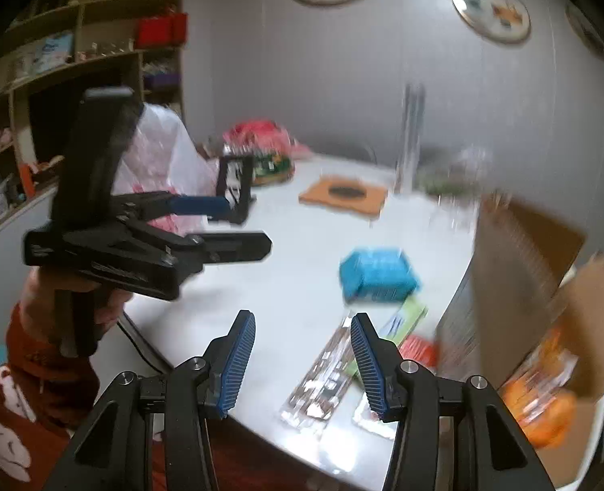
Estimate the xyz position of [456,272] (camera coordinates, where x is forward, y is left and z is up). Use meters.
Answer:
(0.361, -0.263, -0.043)

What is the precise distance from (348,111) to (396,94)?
27.6cm

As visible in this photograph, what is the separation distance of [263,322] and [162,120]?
0.428 metres

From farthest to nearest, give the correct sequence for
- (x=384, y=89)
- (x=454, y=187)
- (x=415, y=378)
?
(x=384, y=89) > (x=454, y=187) > (x=415, y=378)

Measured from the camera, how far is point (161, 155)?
0.408 m

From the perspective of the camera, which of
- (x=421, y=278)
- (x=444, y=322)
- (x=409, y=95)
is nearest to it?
(x=444, y=322)

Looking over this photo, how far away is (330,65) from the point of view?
1.045 m

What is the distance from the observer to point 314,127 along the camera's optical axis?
1282 mm

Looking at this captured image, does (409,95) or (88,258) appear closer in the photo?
(88,258)

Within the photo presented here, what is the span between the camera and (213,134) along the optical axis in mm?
1621

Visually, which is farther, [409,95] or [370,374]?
[409,95]

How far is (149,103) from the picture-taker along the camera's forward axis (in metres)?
1.133

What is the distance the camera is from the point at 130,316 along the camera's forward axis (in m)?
0.275

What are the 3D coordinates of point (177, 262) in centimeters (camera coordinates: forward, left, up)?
(11.1, 6.1, -0.8)

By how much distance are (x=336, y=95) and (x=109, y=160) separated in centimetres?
130.0

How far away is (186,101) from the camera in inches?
51.77

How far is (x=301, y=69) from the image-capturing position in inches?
44.10

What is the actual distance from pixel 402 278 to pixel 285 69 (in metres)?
1.380

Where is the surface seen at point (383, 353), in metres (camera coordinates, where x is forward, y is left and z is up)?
(0.085, -0.032, -0.041)

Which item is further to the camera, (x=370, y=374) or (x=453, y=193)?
(x=453, y=193)

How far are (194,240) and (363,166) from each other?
0.800m

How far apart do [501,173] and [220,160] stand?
1.229 m

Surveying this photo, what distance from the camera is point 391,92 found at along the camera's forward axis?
98.6cm
